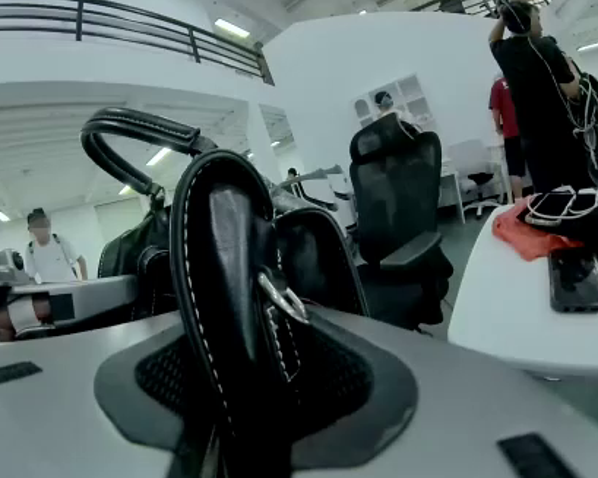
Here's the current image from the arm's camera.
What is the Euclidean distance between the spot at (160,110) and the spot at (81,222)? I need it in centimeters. 420.8 centimeters.
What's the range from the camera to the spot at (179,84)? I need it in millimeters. 1703 millimeters.
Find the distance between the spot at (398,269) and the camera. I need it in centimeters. 52.4 centimeters.
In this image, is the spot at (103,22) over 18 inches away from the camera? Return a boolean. True
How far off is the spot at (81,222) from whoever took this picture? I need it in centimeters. 389.2 centimeters.
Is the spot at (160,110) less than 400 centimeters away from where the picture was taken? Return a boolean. True
